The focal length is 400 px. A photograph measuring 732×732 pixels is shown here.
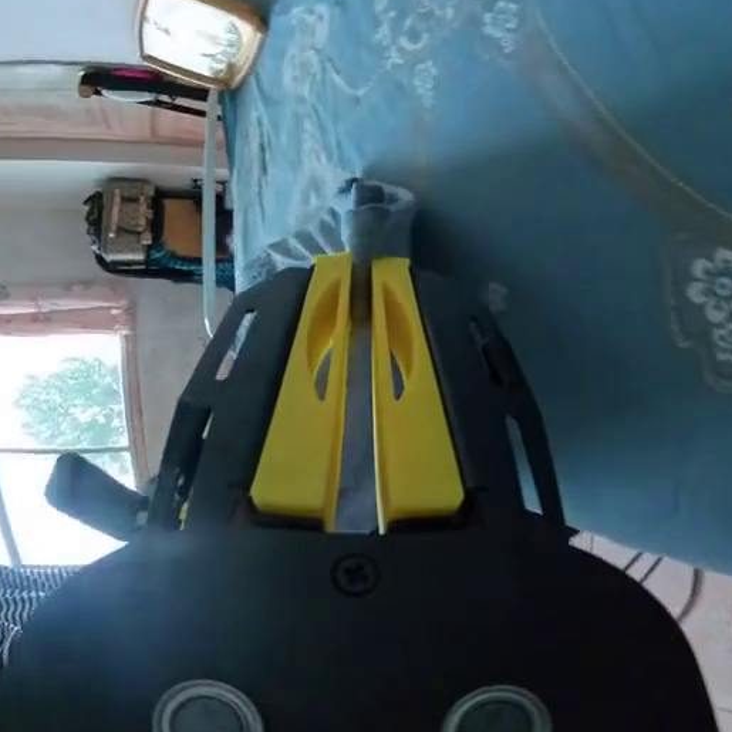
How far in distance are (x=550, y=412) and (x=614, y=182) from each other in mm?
162

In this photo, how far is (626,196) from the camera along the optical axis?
19.2cm

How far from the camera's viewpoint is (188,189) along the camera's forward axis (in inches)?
86.85

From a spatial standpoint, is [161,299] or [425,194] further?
[161,299]

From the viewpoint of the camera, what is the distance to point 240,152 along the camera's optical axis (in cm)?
98.2

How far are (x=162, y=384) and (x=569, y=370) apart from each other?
3197mm

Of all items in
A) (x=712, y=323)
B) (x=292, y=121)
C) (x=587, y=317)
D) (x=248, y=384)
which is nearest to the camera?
(x=248, y=384)

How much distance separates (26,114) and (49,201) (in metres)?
1.186

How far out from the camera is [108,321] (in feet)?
8.546

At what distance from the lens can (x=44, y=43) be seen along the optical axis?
2.270ft

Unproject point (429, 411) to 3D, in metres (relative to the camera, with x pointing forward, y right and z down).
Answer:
(0.078, 0.012, 0.009)

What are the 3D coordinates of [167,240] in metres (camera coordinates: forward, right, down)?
(2.184, -1.226, -0.713)

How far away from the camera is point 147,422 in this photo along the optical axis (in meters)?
2.948

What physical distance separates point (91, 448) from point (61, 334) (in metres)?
0.996

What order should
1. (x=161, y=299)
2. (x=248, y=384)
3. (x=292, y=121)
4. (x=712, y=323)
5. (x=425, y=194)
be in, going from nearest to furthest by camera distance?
(x=248, y=384)
(x=712, y=323)
(x=425, y=194)
(x=292, y=121)
(x=161, y=299)

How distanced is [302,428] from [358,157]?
0.470 meters

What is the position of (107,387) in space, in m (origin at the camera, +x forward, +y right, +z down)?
(2.853, -2.045, 0.263)

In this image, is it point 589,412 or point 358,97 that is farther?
point 358,97

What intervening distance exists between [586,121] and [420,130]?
18.9 centimetres

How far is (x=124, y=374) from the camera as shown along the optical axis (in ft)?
9.241

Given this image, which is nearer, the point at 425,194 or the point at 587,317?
the point at 587,317

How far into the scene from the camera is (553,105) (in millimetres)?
216

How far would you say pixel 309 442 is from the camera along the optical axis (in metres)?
0.074
